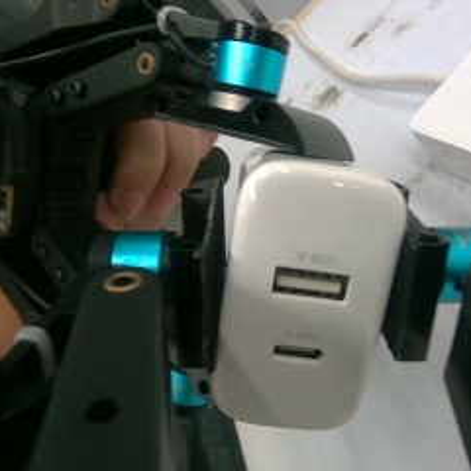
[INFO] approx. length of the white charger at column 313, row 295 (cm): 6.0
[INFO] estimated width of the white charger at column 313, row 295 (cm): 3.3
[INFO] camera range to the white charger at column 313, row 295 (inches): 3.5
